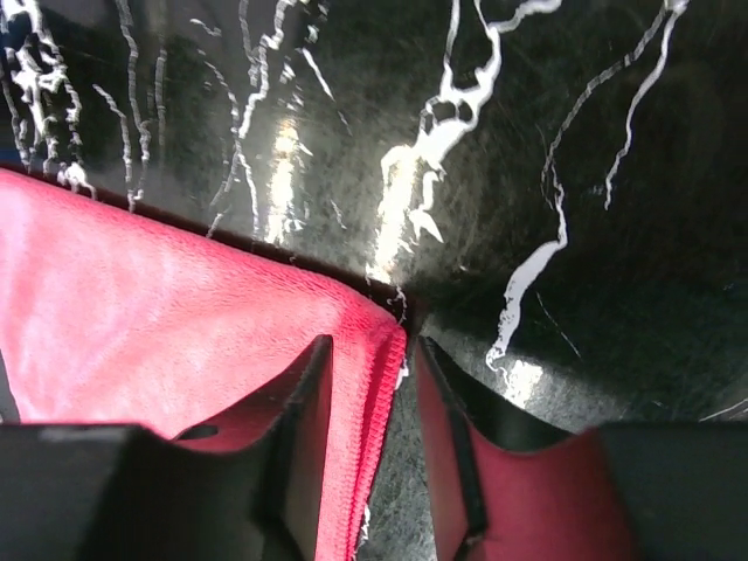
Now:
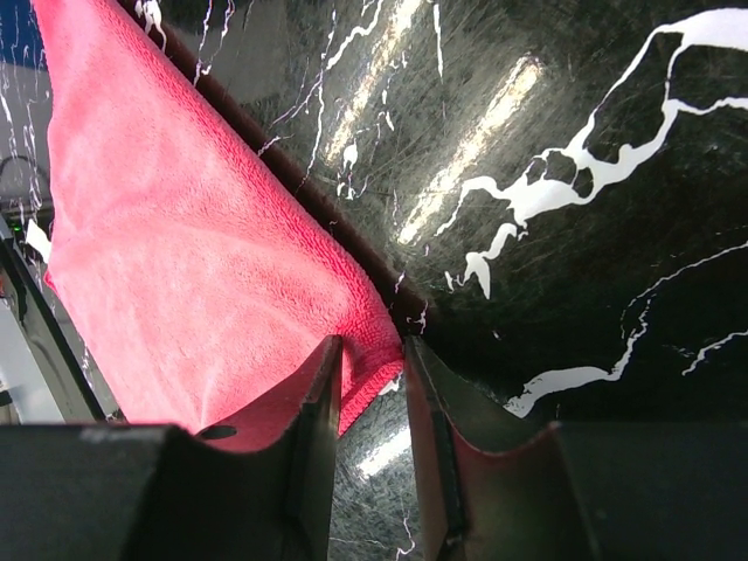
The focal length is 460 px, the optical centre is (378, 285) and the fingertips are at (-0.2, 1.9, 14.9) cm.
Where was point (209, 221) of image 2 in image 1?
[184, 311]
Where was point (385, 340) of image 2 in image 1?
[380, 318]
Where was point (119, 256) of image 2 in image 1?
[102, 415]
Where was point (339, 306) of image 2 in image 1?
[328, 316]
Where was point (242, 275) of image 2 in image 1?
[230, 349]
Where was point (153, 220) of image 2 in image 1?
[129, 346]
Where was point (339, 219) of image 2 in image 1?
[296, 251]
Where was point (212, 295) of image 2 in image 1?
[207, 392]
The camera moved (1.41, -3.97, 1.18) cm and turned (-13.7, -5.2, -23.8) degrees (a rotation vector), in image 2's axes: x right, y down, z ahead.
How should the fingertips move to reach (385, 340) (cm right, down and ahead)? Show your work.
In image 1: (380, 318)
Lens distortion: small
With the camera's turn undone = (380, 318) rotated by (13.7, 5.2, 23.8) degrees = (430, 217)
Shift in y = 217 − 340 = -123 px
Pixels from centre = 217 − 285 = -68 px
Depth = (focal length × move down − pixels from centre × move ahead) / shift = (460 × (-3.97) − (-68) × 1.18) / (-123) = (-1826.2 − (-80.24)) / (-123) = -1745.96 / (-123) = 14.2 cm
Right of the camera = (x − centre x) × depth / focal length = (385 − 378) × 14.2 / 460 = 0.2 cm
Down from the camera = (y − centre y) × depth / focal length = (340 − 285) × 14.2 / 460 = 1.7 cm
Offset = (right, down, depth) − fingertips = (0.2, 1.7, 14.2) − (-0.2, 1.9, 14.9) = (0.4, -0.2, -0.7) cm
Would closing now pinch that exact spot? yes
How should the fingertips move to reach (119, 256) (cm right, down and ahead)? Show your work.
In image 1: (102, 415)
Lens distortion: small
With the camera's turn undone = (102, 415) rotated by (13.7, 5.2, 23.8) degrees = (152, 196)
Shift in y = 196 − 256 = -60 px
Pixels from centre = 196 − 285 = -89 px
Depth = (focal length × move down − pixels from centre × move ahead) / shift = (460 × (-3.97) − (-89) × 1.18) / (-60) = (-1826.2 − (-105.02)) / (-60) = -1721.18 / (-60) = 28.7 cm
Right of the camera ≈ -16.4 cm
Down from the camera ≈ -1.8 cm
Offset = (right, down, depth) − fingertips = (-16.4, -1.8, 28.7) − (-0.2, 1.9, 14.9) = (-16.2, -3.7, 13.8) cm
Would closing now pinch that exact spot? no
